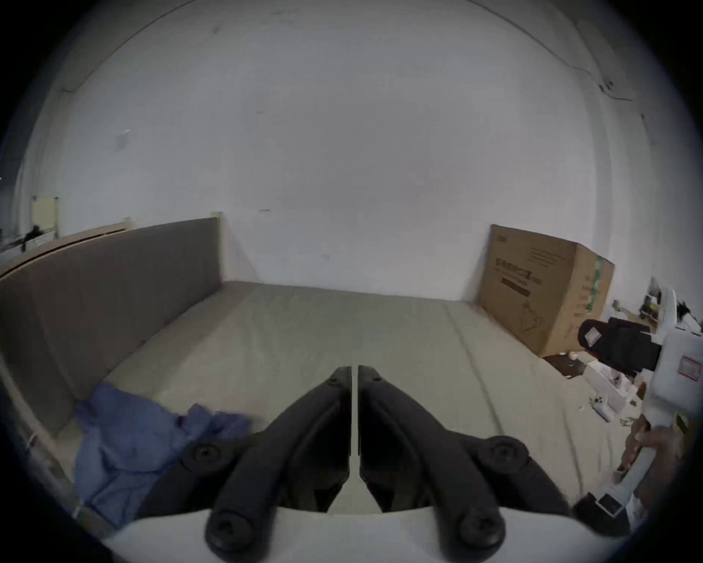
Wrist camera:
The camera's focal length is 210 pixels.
Report the depth difference of the surface at (397, 264) with respect to the surface at (537, 300). Measure in cm.
Answer: about 41.6 cm
Of the surface at (316, 202) and the surface at (197, 225), which is a longer way from the camera?
Answer: the surface at (316, 202)
Would you say the surface at (444, 305) is behind the surface at (258, 300), depth-wise, from the camera's view? Write 1 for yes and 0 for no.
Answer: 1
Give the depth of the surface at (383, 174) relative to the camera. Measure in cm.
Answer: about 94.9 cm
